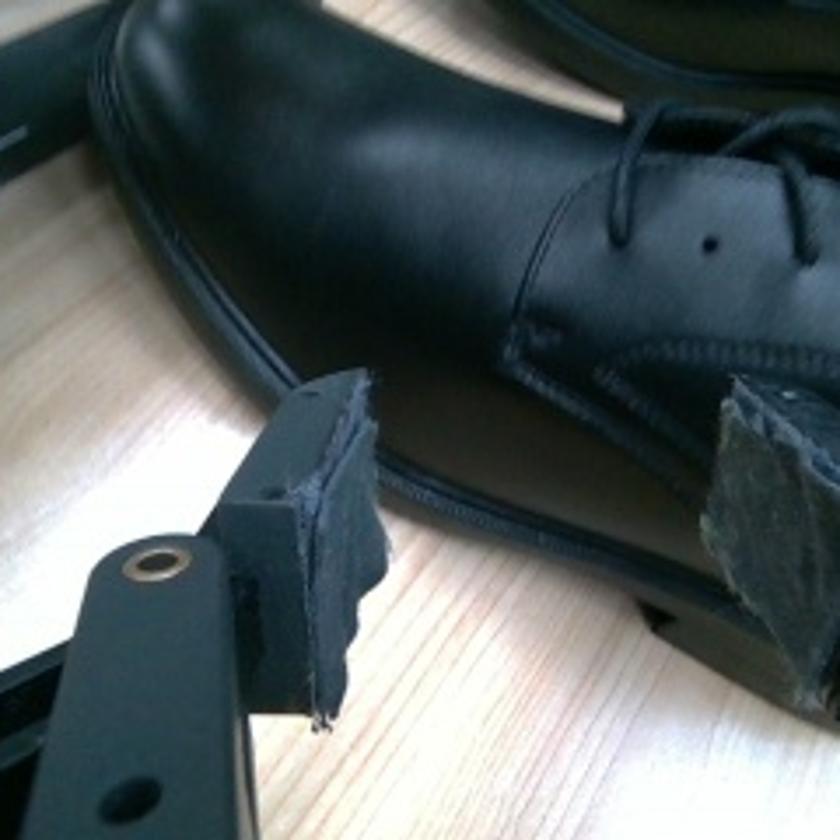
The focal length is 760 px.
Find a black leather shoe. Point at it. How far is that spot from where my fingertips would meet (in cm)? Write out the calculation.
Where the fingertips would meet: at (538, 463), depth ≈ 11.2 cm
Black leather shoe: at (558, 264), depth ≈ 15.1 cm
Forward = object depth - fingertip depth = 15.1 - 11.2 = 3.9 cm
Right of the fingertips ≈ 0.8 cm
Down from the fingertips ≈ -3.7 cm
Total distance = sqrt(forward^2 + right^2 + down^2) = sqrt(3.9^2 + 0.8^2 + (-3.7)^2) = 5.4 cm
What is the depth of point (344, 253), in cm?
16.5
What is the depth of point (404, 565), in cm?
18.7
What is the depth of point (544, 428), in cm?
16.3
